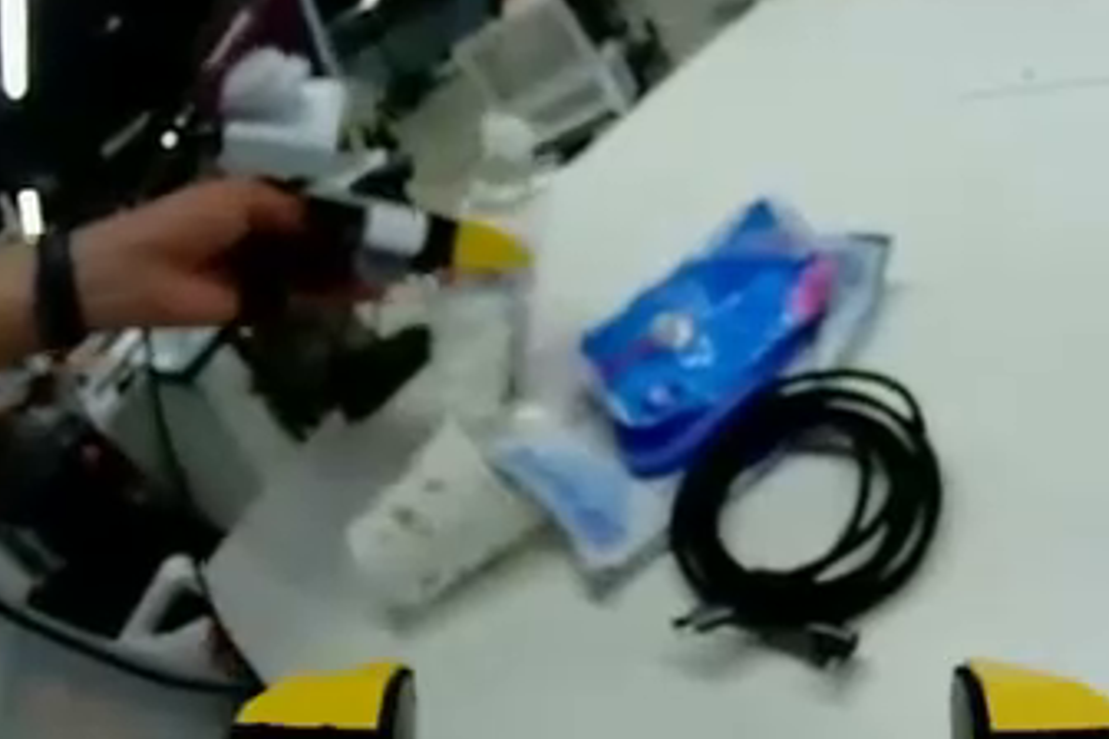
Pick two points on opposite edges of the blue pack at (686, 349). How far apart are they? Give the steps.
True size ~ 13.6 cm
Endpoints: (612, 421), (809, 231)
Size in the image = sqrt((809 - 612)**2 + (421 - 231)**2) = 274 px
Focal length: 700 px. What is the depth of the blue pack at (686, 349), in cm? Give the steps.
Depth = focal length * true size / size in the image = 700 * 13.6 / 274 = 34.7 cm
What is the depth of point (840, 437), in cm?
28.0
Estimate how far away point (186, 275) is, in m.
0.29
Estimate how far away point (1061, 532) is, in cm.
19.6
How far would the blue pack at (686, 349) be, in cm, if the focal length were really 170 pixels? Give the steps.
Depth = focal length * true size / size in the image = 170 * 13.6 / 274 = 8.4 cm
